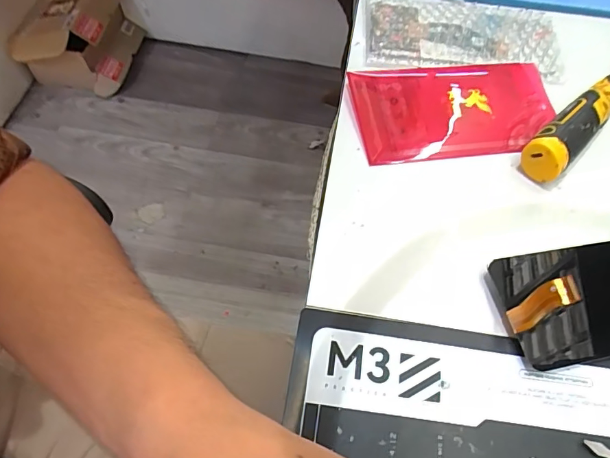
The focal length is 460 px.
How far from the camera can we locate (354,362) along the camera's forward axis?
0.25 meters

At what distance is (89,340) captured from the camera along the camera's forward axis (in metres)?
0.19

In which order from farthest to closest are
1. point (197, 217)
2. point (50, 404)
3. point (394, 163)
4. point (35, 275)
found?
point (197, 217) > point (50, 404) > point (394, 163) > point (35, 275)

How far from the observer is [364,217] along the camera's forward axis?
30.3 centimetres

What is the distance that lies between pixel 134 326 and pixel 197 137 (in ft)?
4.18

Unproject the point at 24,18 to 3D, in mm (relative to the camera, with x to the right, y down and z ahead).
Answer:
(-716, -537, 1255)

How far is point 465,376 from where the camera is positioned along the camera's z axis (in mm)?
244

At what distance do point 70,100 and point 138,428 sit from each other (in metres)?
1.45

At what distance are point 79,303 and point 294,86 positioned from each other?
54.96 inches

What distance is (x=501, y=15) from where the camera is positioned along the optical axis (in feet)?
1.39

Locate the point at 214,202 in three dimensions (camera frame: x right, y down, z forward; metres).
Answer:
(-0.244, -0.069, 1.263)

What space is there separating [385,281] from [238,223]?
989 millimetres

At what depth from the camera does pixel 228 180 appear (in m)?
1.29

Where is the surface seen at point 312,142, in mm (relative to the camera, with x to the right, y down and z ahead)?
(25, -258, 1392)

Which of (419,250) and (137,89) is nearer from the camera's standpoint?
(419,250)

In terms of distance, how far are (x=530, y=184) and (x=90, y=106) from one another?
1.36 metres

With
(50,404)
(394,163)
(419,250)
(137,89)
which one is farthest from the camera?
(137,89)

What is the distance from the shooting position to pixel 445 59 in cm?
38.7

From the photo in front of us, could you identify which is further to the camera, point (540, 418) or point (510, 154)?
point (510, 154)

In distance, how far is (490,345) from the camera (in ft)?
0.84

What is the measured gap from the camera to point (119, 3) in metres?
1.38

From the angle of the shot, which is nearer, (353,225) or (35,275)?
(35,275)

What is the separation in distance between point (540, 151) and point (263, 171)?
1063 mm
